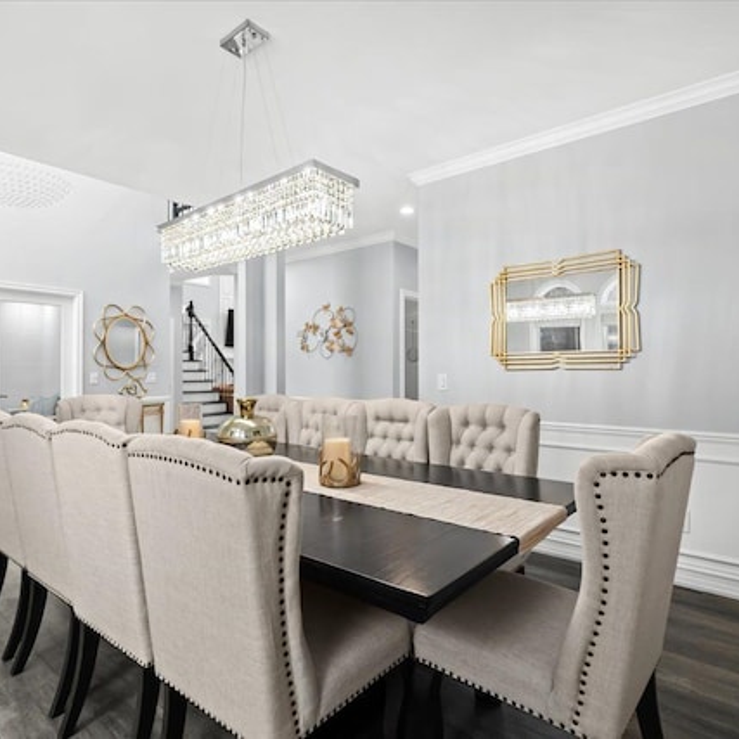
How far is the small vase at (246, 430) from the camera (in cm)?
245.9
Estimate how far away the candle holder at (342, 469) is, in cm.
193.7
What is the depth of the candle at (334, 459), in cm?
194.3
